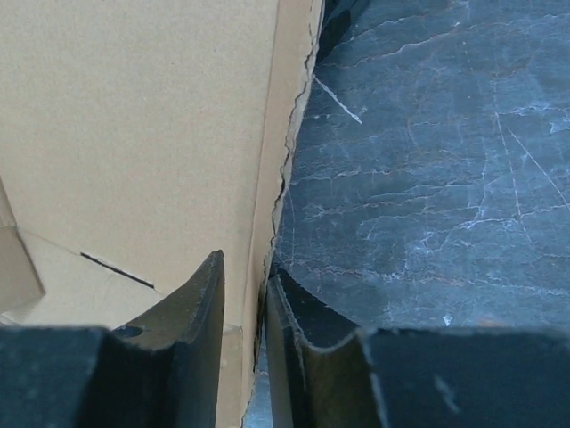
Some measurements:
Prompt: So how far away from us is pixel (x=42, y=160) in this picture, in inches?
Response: 9.1 in.

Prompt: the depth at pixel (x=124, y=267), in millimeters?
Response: 239 mm.

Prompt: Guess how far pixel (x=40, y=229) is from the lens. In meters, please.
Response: 0.254 m.

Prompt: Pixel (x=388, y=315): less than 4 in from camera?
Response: No.

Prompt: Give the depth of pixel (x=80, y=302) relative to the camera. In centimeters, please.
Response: 25.0 cm.

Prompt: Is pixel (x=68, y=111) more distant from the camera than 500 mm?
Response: No.

